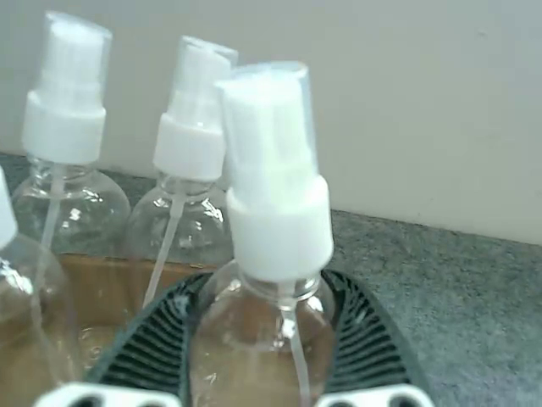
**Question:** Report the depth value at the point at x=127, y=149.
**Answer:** 0.363 metres

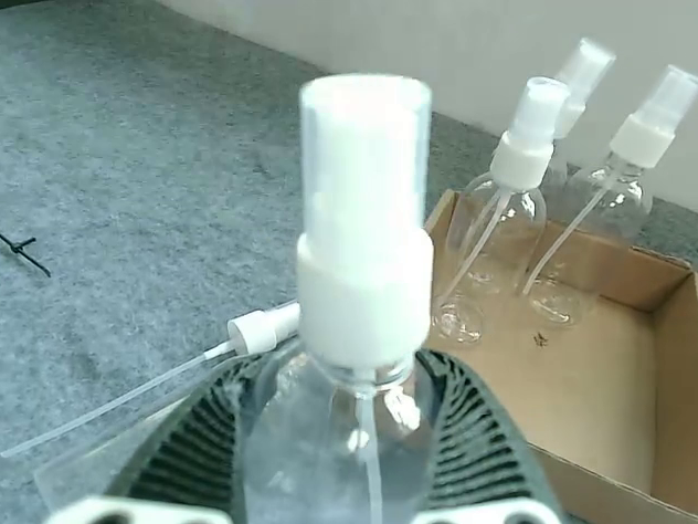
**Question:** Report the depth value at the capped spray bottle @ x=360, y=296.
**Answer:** 0.087 metres

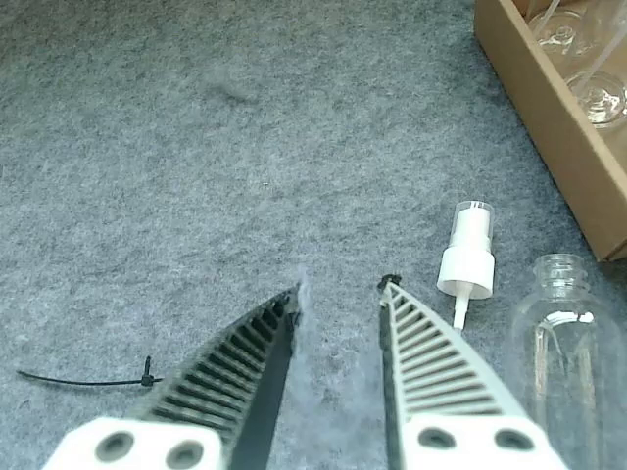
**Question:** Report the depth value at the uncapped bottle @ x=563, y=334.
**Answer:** 0.189 metres

